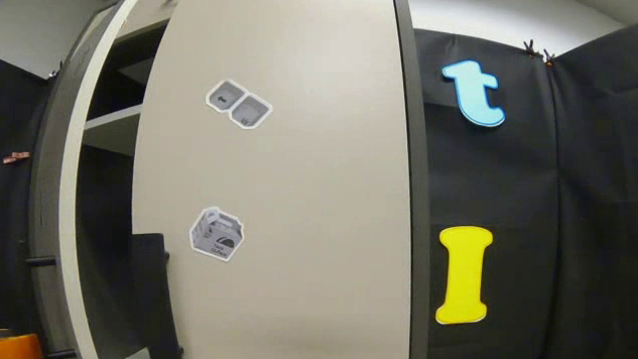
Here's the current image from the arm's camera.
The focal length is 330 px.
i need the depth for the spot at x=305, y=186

The depth is 28.4 centimeters.

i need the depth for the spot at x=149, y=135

The depth is 29.8 centimeters.

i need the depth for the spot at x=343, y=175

The depth is 28.6 centimeters.

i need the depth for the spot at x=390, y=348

The depth is 25.7 centimeters.

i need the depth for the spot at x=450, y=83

The depth is 92.5 centimeters.

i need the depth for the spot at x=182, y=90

The depth is 30.6 centimeters.

